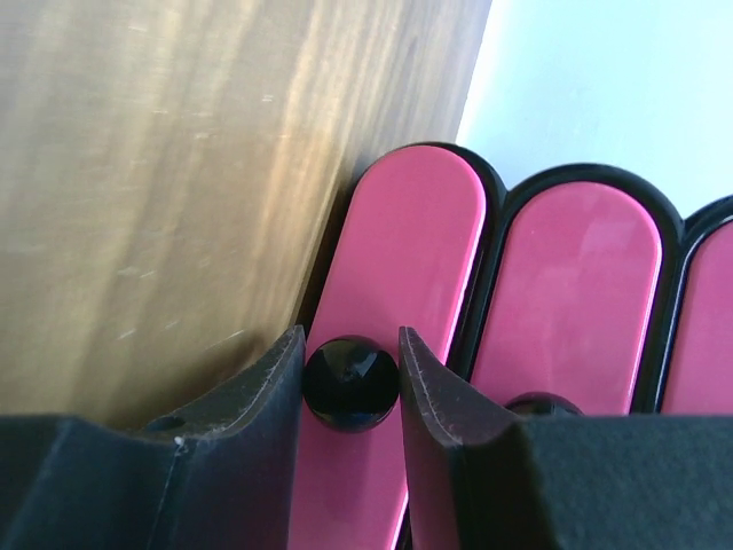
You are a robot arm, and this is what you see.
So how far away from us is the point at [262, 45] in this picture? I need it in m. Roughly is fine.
about 0.12 m

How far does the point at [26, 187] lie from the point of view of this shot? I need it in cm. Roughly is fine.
about 7 cm

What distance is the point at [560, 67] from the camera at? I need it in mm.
about 357 mm

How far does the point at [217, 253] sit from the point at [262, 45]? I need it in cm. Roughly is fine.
about 6 cm

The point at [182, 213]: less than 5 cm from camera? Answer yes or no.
no

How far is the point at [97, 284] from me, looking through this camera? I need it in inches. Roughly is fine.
about 4 in

